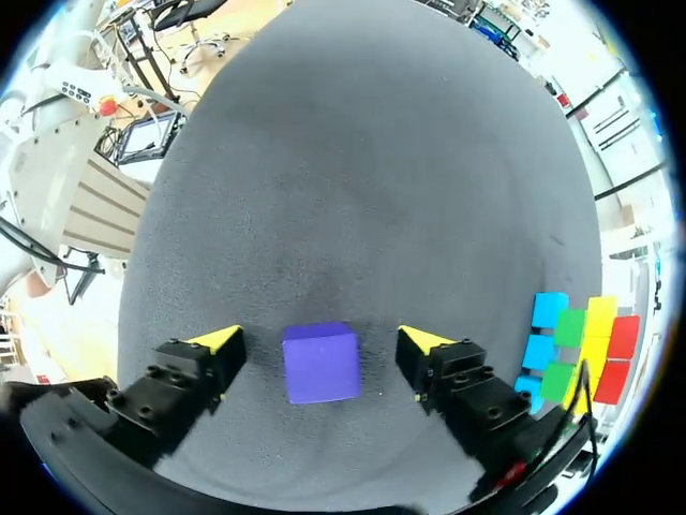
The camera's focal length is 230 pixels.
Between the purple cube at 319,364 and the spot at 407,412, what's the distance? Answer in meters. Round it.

0.08

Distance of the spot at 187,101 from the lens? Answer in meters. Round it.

1.05

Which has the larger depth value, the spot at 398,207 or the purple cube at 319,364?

spot at 398,207

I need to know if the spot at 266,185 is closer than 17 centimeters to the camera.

Yep

